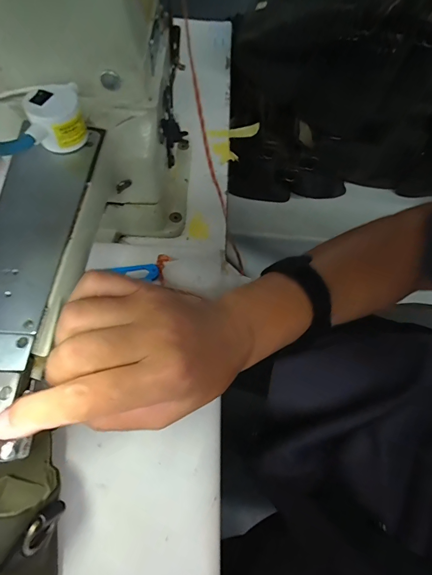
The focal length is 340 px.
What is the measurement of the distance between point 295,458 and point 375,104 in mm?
535

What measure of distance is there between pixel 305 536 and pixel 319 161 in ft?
1.837

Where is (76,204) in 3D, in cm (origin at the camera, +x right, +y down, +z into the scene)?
(-9.8, -5.8, 23.7)

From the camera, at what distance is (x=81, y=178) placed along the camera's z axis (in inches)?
9.59

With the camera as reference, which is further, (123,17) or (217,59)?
(217,59)

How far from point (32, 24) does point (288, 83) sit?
37.6 centimetres

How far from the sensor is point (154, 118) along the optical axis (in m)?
0.286

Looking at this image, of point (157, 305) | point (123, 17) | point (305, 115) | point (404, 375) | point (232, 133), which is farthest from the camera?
point (305, 115)

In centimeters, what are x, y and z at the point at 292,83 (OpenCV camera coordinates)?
(11.5, -30.6, 50.5)

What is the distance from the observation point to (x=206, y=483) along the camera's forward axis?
0.288m

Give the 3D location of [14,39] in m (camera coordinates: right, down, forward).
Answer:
(-0.147, -0.181, 0.245)

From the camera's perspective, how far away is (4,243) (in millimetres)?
219

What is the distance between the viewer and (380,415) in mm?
409

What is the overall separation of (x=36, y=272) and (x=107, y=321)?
68mm

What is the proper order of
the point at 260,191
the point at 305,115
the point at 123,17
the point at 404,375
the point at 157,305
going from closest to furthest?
the point at 157,305 < the point at 123,17 < the point at 404,375 < the point at 305,115 < the point at 260,191

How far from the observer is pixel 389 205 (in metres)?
0.734

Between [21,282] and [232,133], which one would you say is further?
[232,133]

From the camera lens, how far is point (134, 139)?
0.292m

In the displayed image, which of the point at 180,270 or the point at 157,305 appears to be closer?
the point at 157,305

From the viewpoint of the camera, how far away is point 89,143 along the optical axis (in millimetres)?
261

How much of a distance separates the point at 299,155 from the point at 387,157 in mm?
156

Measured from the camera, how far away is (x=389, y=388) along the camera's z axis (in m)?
0.416

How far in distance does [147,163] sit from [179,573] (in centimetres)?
34.4
